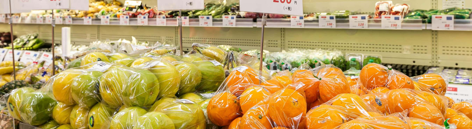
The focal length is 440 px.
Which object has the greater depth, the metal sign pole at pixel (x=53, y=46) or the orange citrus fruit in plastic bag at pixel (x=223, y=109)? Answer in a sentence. Depth comparison of the metal sign pole at pixel (x=53, y=46) and the orange citrus fruit in plastic bag at pixel (x=223, y=109): the farther is the metal sign pole.
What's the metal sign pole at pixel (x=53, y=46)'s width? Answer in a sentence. The metal sign pole at pixel (x=53, y=46) is approximately 0.005 meters in width.
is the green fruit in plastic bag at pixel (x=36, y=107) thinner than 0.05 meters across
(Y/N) N
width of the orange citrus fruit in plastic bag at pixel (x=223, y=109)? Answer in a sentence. A gripper closing on the orange citrus fruit in plastic bag at pixel (x=223, y=109) needs an opening of about 0.066 meters.
